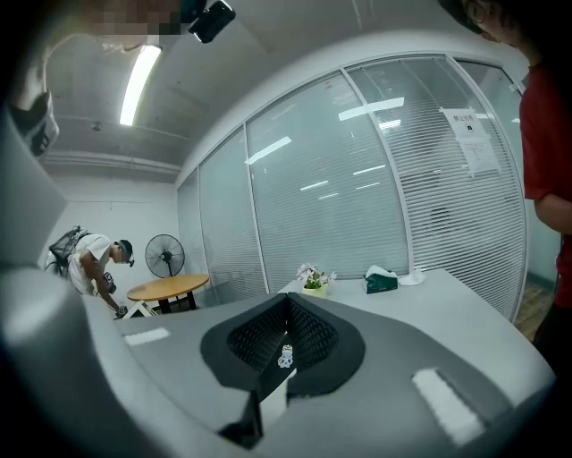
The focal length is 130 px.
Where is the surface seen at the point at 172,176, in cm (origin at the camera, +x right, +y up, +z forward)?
(-232.6, 100.0, 213.9)

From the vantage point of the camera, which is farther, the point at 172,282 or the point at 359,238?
the point at 172,282

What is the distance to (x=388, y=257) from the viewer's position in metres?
0.650

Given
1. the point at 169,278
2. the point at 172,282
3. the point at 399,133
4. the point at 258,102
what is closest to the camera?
the point at 399,133

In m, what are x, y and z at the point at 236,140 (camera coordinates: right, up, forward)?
(-0.543, 0.891, 1.221)

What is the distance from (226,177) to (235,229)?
1.849ft

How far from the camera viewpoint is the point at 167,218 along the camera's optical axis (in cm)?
201.4

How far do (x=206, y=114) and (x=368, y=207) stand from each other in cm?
252.7

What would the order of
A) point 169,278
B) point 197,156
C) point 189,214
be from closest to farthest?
point 169,278 → point 197,156 → point 189,214

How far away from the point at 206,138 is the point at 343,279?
2281mm

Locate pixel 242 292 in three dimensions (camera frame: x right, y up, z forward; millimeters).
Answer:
(-478, -687, 1288)

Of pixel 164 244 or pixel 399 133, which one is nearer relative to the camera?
pixel 399 133

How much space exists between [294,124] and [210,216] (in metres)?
1.325

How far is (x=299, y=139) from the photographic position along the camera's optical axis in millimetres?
878

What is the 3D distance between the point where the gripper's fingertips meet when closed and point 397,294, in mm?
632

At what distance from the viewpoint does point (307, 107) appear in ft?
2.712

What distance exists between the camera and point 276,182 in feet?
3.273

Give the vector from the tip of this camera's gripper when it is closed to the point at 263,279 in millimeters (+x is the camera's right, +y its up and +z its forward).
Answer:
(-212, -411, 1012)

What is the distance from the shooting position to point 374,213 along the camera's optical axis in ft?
2.243

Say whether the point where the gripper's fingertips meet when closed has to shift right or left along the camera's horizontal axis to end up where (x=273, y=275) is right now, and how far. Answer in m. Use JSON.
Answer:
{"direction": "left", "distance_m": 0.111}

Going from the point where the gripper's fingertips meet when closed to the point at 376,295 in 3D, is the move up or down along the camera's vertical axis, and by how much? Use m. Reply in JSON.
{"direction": "down", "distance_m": 0.257}

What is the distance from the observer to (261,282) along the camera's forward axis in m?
1.130

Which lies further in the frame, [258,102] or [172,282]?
[172,282]

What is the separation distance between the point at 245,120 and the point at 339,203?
123.7cm

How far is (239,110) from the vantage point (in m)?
1.175

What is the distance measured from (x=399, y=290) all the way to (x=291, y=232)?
0.723m

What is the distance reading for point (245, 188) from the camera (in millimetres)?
1165
